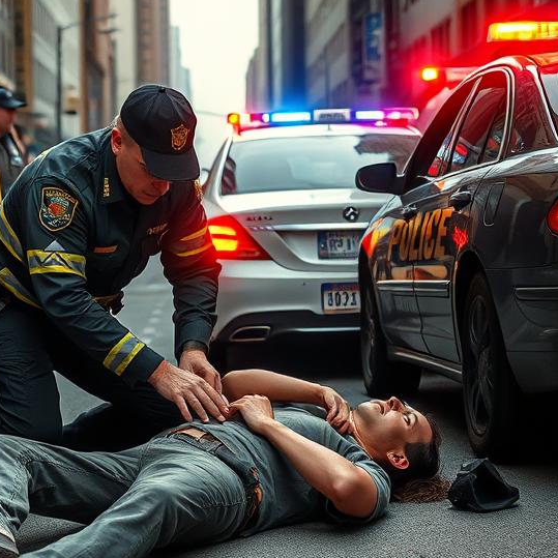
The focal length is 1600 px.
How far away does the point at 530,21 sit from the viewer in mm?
7589

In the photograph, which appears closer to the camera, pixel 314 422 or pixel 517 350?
pixel 314 422

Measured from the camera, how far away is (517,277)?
5.72 metres

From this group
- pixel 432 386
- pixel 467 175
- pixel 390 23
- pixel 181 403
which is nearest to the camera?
pixel 181 403

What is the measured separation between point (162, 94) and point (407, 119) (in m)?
6.30

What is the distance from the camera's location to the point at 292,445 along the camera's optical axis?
463 cm

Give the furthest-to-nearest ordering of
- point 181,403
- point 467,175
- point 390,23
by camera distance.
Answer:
point 390,23 > point 467,175 > point 181,403

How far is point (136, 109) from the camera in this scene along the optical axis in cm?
490

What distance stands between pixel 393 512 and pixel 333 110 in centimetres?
639

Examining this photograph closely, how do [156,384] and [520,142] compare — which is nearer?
[156,384]

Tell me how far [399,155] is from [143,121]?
561 cm

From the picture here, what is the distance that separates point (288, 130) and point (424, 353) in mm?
3377

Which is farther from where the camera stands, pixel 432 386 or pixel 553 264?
pixel 432 386

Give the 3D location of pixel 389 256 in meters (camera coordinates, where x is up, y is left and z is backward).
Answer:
(0.11, -0.54, -7.93)

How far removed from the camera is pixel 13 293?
526 cm

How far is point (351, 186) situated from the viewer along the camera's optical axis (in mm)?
9820

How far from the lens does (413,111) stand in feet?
37.4

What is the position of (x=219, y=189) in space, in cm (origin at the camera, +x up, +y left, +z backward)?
(55, 36, -990)

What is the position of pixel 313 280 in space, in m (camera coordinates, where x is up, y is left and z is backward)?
(-0.01, -0.20, -9.36)

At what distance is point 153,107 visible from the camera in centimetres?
487

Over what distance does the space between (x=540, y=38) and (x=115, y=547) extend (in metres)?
4.10

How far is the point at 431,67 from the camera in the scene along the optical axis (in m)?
9.79

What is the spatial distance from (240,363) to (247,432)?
588 centimetres
